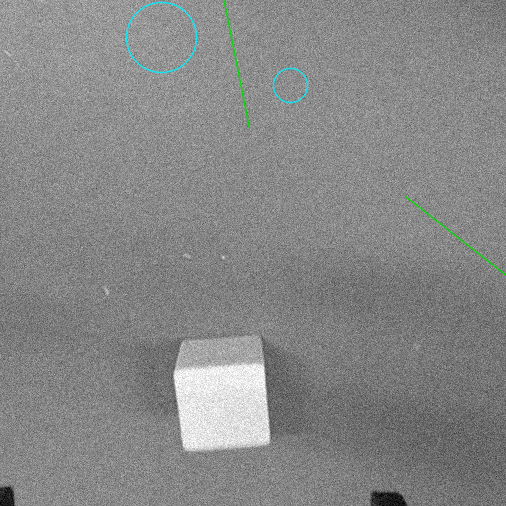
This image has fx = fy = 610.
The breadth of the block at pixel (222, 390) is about 5.1 cm.
